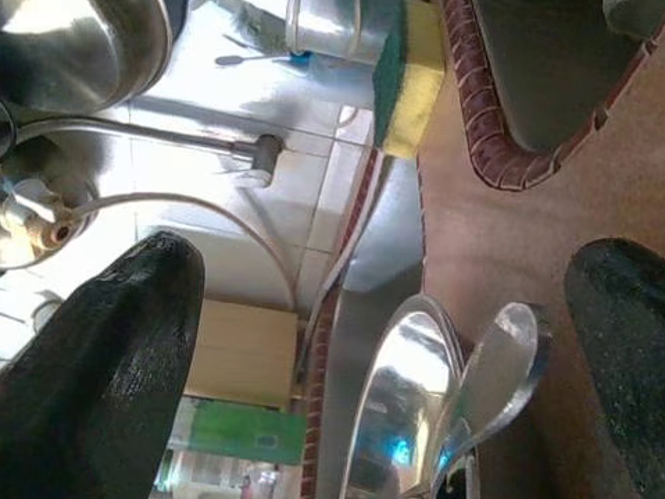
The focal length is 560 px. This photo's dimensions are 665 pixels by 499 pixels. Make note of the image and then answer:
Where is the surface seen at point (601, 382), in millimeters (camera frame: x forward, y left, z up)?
(90, -44, -22)

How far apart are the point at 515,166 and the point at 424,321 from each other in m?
0.07

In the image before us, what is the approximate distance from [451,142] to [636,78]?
0.500 ft

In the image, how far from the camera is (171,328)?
84mm

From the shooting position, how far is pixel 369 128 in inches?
23.76

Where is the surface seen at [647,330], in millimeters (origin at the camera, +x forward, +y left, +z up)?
(74, -43, -11)

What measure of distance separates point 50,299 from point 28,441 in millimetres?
922

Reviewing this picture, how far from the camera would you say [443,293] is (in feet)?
0.80

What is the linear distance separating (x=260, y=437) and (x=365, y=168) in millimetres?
330

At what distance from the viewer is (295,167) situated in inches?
26.38

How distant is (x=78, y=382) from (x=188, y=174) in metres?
0.65

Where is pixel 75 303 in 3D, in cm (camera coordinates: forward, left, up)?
(7.2, 3.2, -0.7)

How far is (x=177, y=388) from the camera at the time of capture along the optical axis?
87 mm

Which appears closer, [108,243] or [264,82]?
[264,82]

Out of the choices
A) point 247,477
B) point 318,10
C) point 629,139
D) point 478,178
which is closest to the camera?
point 629,139

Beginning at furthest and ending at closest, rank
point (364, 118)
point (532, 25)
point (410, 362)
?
point (364, 118)
point (532, 25)
point (410, 362)

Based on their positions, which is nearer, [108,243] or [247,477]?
[108,243]

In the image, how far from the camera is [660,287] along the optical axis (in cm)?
7.5

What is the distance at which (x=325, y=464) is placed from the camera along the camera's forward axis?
1.999 feet

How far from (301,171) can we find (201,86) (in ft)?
0.49

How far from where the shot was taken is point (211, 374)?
2.404 ft

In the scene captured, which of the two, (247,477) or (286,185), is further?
(247,477)

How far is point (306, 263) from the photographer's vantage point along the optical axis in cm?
78.7
